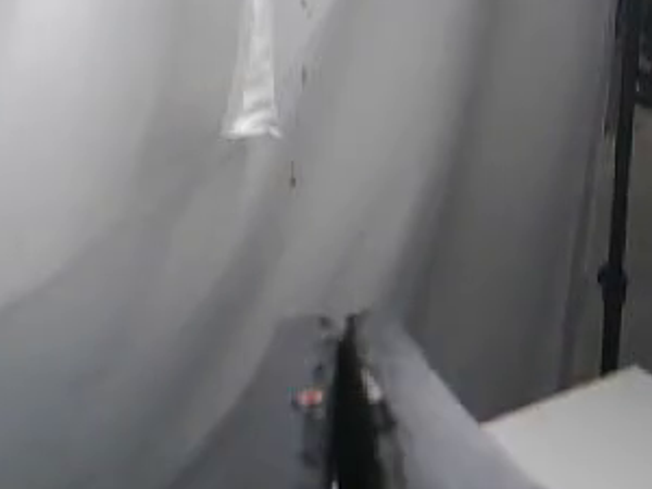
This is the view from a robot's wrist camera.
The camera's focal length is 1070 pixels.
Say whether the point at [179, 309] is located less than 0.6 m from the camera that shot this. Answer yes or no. no
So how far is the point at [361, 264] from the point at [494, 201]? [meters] 0.23 m
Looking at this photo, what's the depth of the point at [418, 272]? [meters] 1.29 m
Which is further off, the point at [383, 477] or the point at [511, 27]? the point at [511, 27]
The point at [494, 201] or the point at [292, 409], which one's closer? the point at [292, 409]
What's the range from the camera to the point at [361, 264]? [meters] 1.20 m
